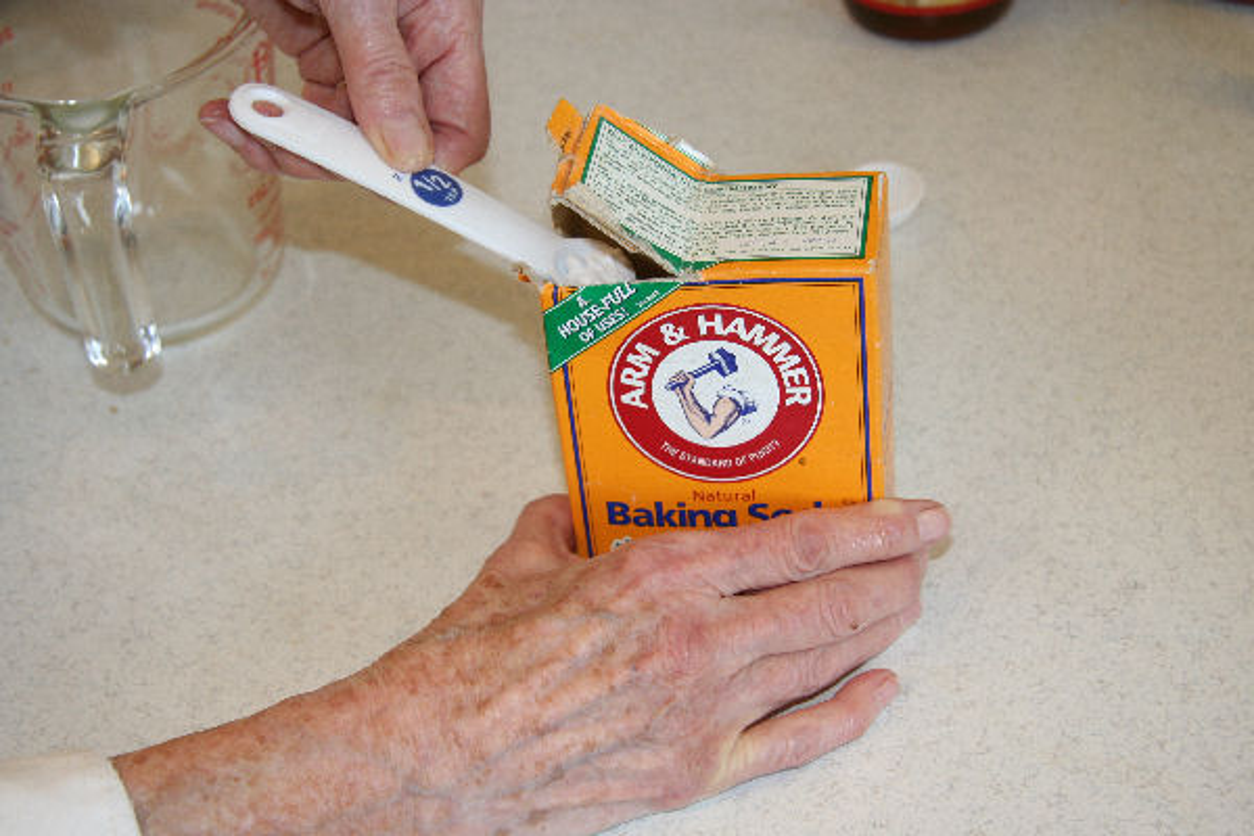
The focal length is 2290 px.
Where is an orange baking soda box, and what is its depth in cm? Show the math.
Position in the image: (713, 337)
Edges: (680, 141), (751, 521)
Size in the image = sqrt((751 - 680)^2 + (521 - 141)^2) = 387 px
Real size: about 10.1 cm
Distance from the camera = focal length * real size / size in the image = 2290 * 10.1 / 387 = 59.8 cm
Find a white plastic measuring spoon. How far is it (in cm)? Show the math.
Position in the image: (423, 189)
Edges: (230, 97), (628, 281)
Size in the image = sqrt((628 - 230)^2 + (281 - 97)^2) = 438 px
Real size: about 12.0 cm
Distance from the camera = focal length * real size / size in the image = 2290 * 12.0 / 438 = 62.7 cm
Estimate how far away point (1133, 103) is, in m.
0.820
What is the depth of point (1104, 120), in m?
0.815
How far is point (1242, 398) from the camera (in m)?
0.696
